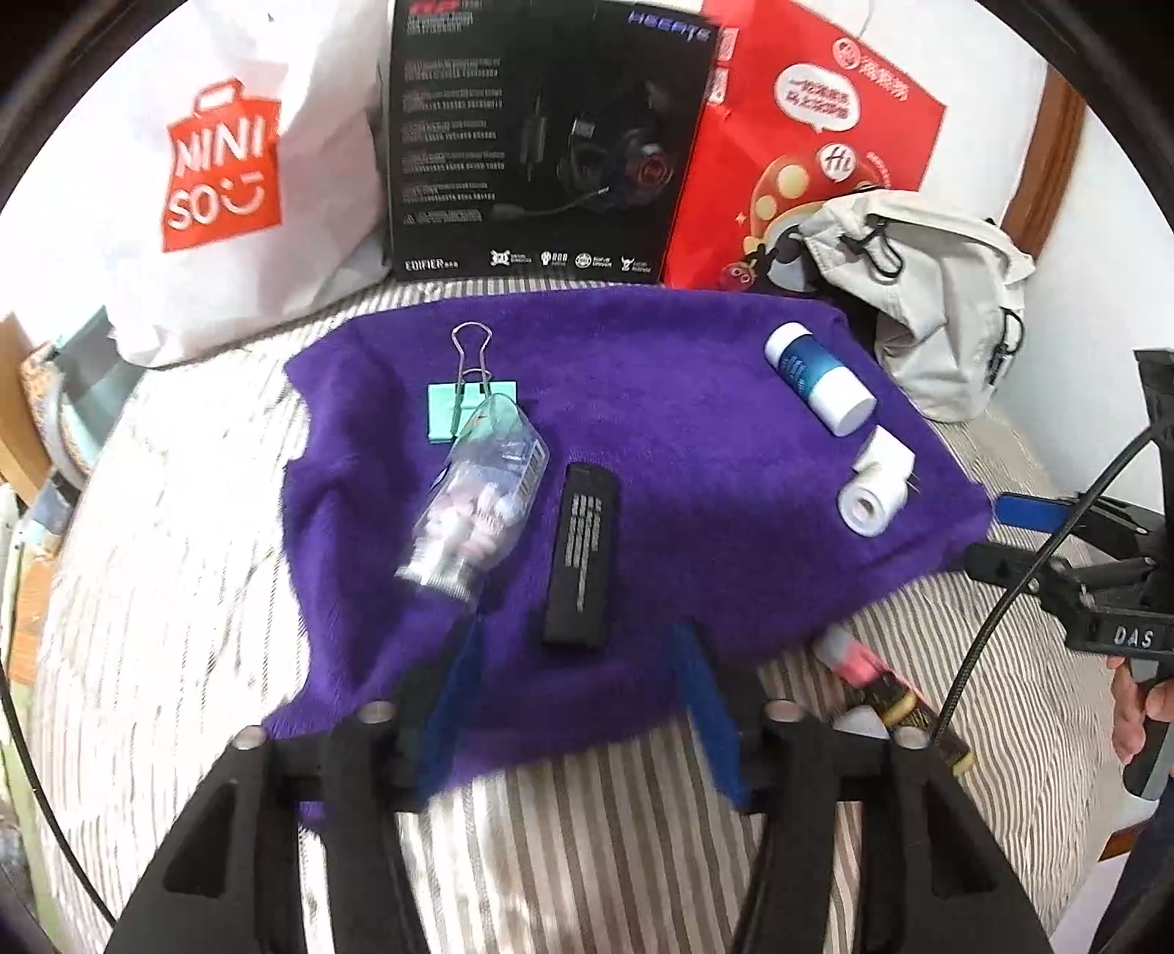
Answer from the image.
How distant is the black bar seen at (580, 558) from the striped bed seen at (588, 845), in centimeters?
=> 10.4 cm
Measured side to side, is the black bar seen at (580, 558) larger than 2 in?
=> no
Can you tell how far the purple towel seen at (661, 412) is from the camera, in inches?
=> 9.2 in
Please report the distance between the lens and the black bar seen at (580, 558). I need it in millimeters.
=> 165 mm
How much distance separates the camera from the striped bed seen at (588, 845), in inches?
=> 4.7 in
